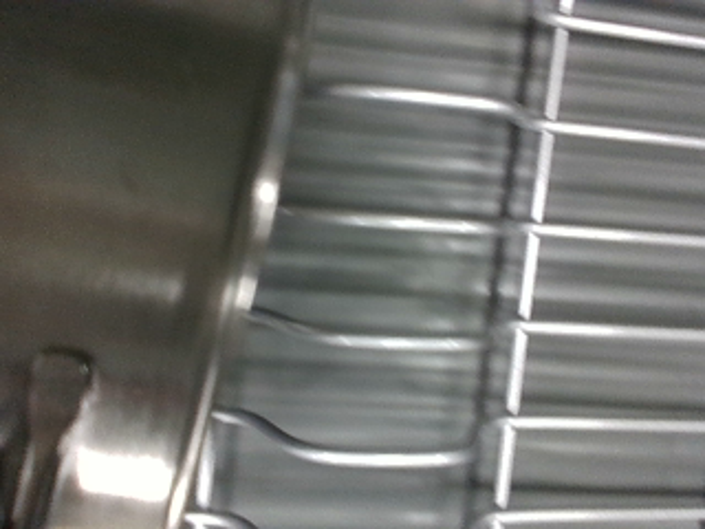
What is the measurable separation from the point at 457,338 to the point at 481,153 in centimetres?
6.9

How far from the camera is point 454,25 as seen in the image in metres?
0.21

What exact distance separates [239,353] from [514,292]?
9.2 centimetres

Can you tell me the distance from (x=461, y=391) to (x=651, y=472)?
72 millimetres

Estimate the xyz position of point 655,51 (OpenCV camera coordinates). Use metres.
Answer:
(0.094, -0.068, 0.218)

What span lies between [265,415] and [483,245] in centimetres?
9.0

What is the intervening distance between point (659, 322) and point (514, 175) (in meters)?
0.07

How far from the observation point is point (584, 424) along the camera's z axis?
21.5 centimetres

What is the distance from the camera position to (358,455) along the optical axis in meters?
0.17

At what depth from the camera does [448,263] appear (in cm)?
22.0

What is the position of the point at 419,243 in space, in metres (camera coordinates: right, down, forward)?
(0.018, -0.006, 0.218)

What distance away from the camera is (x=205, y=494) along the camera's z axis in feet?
0.65

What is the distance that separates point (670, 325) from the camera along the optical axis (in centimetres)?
22.8

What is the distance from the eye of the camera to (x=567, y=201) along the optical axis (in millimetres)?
221

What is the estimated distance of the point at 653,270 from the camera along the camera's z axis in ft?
0.74

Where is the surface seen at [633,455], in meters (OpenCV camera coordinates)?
(0.092, 0.065, 0.232)

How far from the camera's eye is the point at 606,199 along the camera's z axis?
22.2 centimetres
